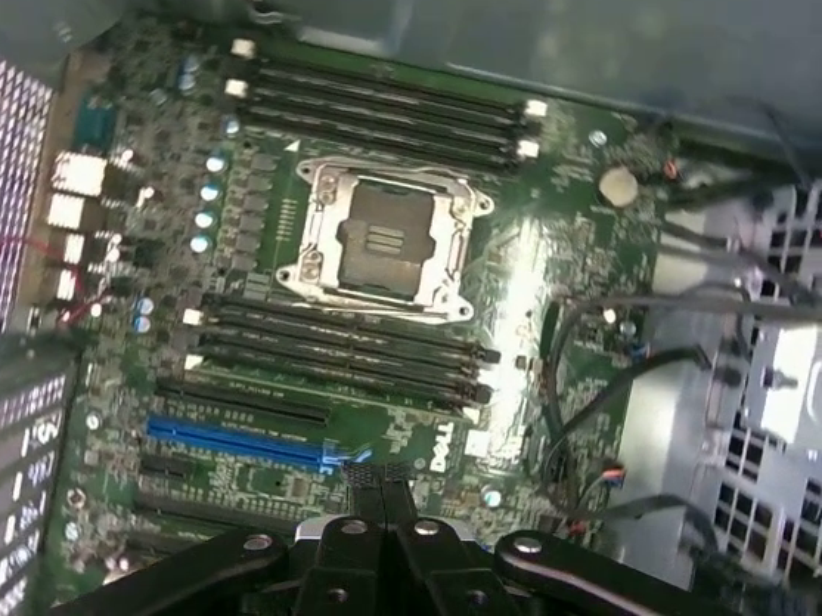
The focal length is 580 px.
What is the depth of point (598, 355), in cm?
30.3
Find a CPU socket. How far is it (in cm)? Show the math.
Location: (387, 228)
Edge pixels: (306, 224), (466, 253)
Size in the image = sqrt((466 - 306)^2 + (253 - 224)^2) = 163 px
Actual size ≈ 8.3 cm
Distance = focal length * actual size / size in the image = 580 * 8.3 / 163 = 29.5 cm
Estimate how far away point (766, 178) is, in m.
0.32
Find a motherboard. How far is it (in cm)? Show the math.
Location: (328, 250)
Edge pixels: (54, 299), (539, 388)
Size in the image = sqrt((539 - 54)^2 + (388 - 299)^2) = 493 px
Actual size ≈ 25.2 cm
Distance = focal length * actual size / size in the image = 580 * 25.2 / 493 = 29.6 cm
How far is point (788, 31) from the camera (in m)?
0.19
